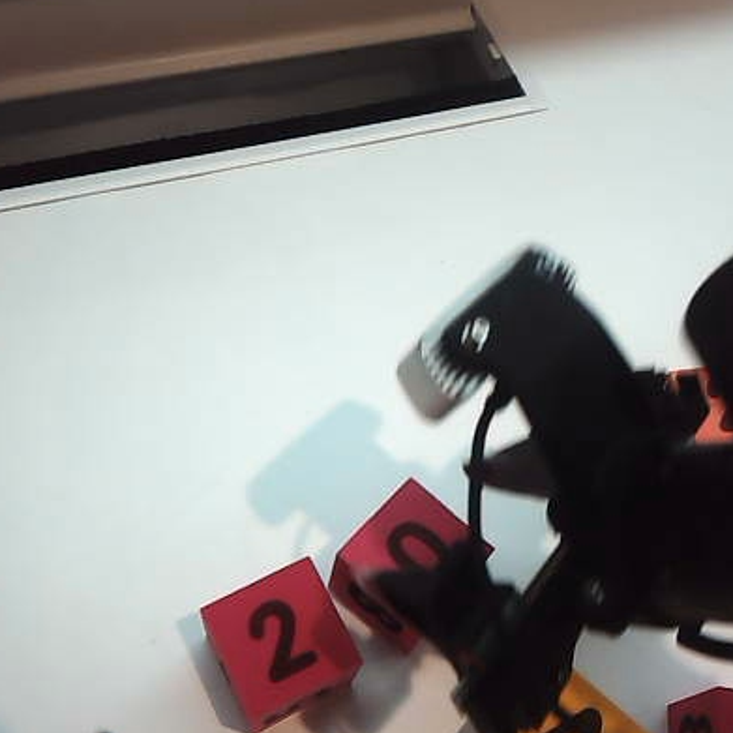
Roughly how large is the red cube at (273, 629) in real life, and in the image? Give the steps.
Real size ≈ 5.1 cm
Opposite edges: (251, 585), (308, 697)
Size in the image = √((308 − 251)² + (697 − 585)²) = 126 px
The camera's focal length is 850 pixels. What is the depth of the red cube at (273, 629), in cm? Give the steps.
Distance = focal length × real size ÷ size in the image = 850 × 5.1 ÷ 126 = 34.4 cm
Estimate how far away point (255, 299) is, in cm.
47.7
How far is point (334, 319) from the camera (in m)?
0.478
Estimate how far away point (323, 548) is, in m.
0.418
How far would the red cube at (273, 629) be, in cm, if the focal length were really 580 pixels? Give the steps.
Distance = focal length × real size ÷ size in the image = 580 × 5.1 ÷ 126 = 23.5 cm
